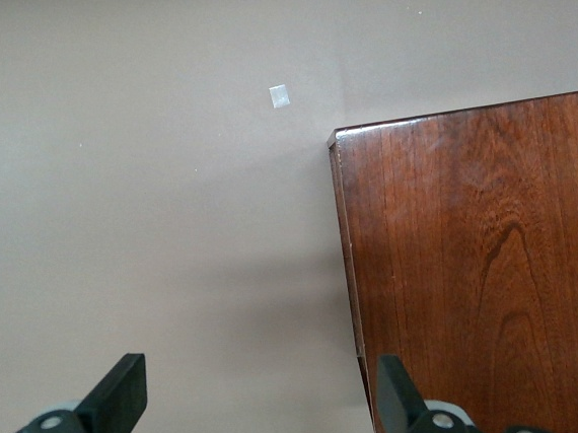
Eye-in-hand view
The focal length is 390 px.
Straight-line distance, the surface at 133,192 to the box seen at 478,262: 0.48 m.
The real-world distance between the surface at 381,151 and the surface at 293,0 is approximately 0.32 m.
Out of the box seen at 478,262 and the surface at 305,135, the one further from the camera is the surface at 305,135.
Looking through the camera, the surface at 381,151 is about 0.37 m away.
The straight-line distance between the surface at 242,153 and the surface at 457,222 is 0.33 m.
